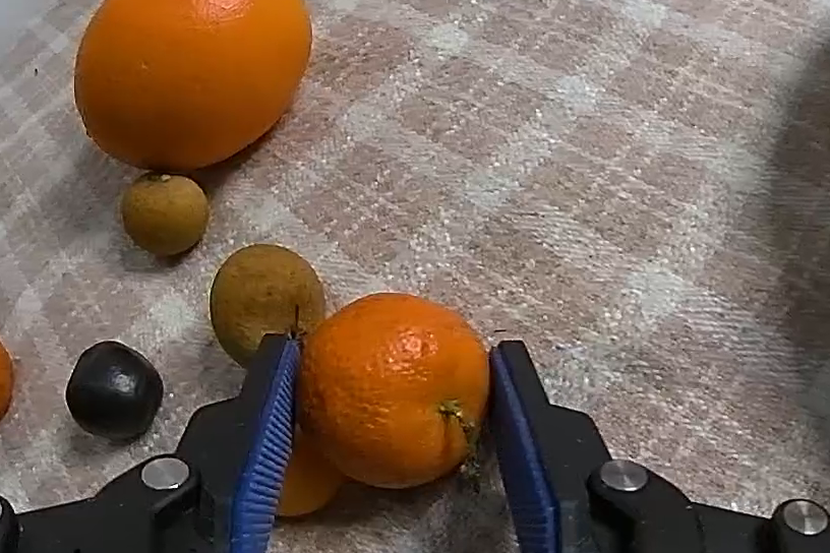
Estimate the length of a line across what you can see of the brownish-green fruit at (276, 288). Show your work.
Real size ≈ 2.5 cm
Edge pixels: (212, 321), (313, 270)
Apparent size = √((313 − 212)² + (321 − 270)²) = 113 px
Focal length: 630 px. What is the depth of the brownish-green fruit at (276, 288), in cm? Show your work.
Distance from the camera = focal length × real size / apparent size = 630 × 2.5 / 113 = 13.9 cm
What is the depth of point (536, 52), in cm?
17.4
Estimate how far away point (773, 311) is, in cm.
11.2
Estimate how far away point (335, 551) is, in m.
0.11
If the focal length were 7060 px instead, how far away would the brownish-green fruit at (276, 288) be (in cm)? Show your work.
Distance from the camera = focal length × real size / apparent size = 7060 × 2.5 / 113 = 156.2 cm
